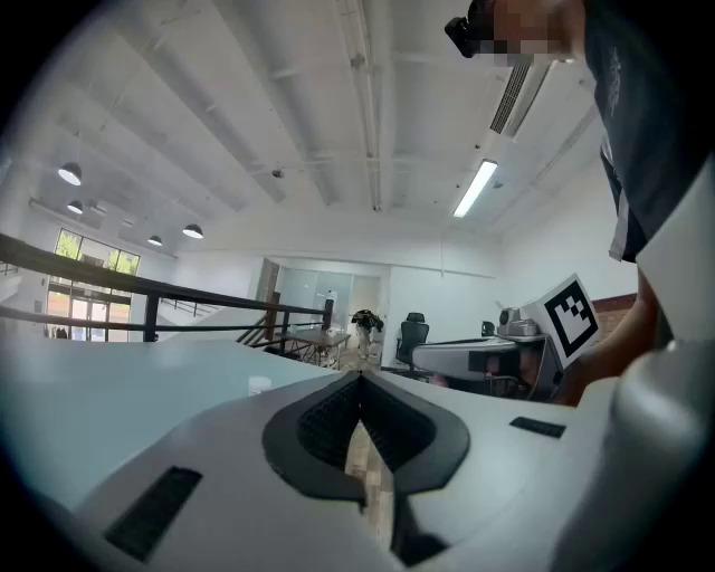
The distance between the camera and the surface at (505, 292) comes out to 3.09 m.
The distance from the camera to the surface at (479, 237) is 3.39 m.
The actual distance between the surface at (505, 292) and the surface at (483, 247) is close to 1.15 m.
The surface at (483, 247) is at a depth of 3.34 m.
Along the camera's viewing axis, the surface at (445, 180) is 2.57 m out.
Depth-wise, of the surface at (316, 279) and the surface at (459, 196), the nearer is the surface at (459, 196).
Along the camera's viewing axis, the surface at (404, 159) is 2.30 m out.
